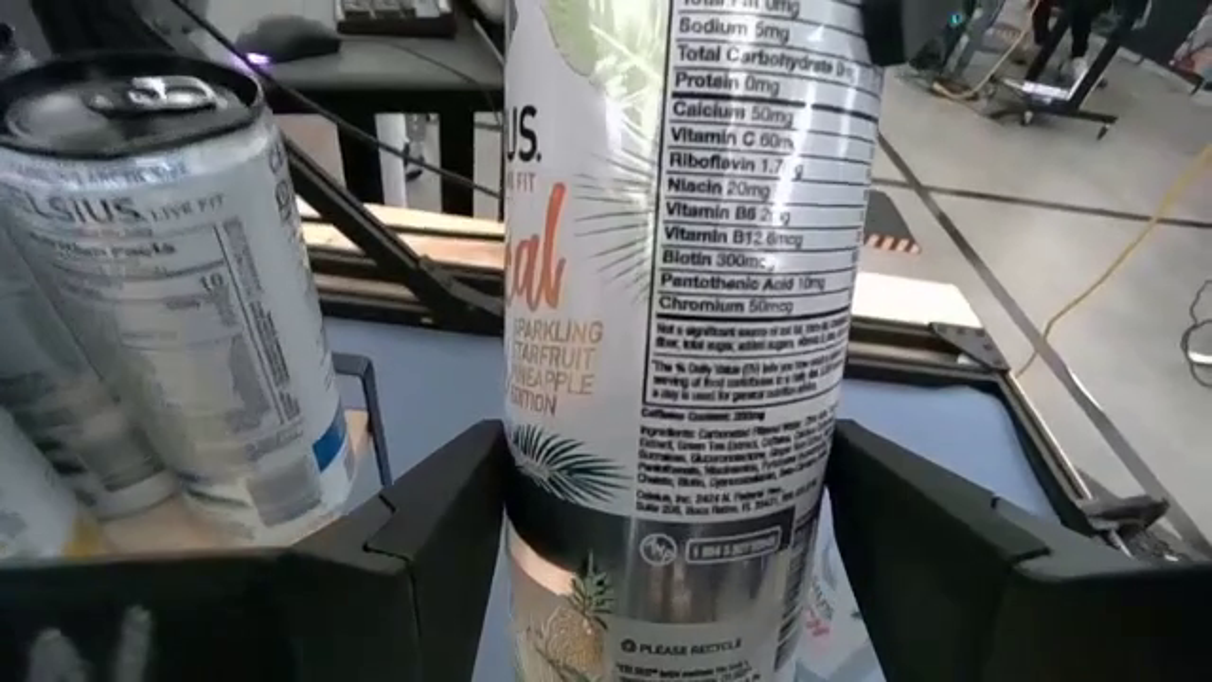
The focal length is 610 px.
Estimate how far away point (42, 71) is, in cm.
13.8
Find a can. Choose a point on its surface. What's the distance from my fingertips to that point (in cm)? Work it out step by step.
Where the fingertips would meet: pixel (673, 447), depth ~ 10.9 cm
Can: pixel (148, 192), depth ~ 12.8 cm
Forward = object depth - fingertip depth = 12.8 - 10.9 = 1.9 cm
Right of the fingertips ~ -10.9 cm
Down from the fingertips ~ -5.0 cm
Straight-line distance = sqrt(forward**2 + right**2 + down**2) = sqrt(1.9**2 + (-10.9)**2 + (-5.0)**2) = 12.1 cm
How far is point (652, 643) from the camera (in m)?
0.089
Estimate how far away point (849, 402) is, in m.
0.537
